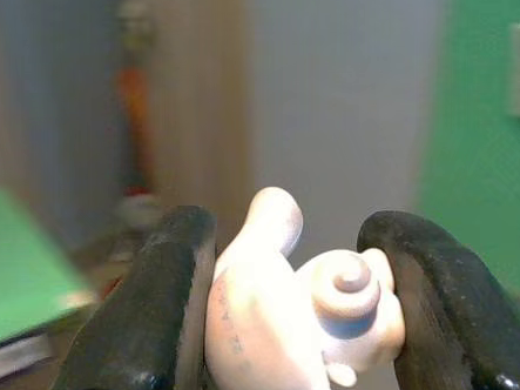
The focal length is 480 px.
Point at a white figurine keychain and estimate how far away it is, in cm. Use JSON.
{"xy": [286, 330], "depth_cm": 6.8}
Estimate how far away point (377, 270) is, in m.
0.087
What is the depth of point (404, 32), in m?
0.501
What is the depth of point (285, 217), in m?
0.095
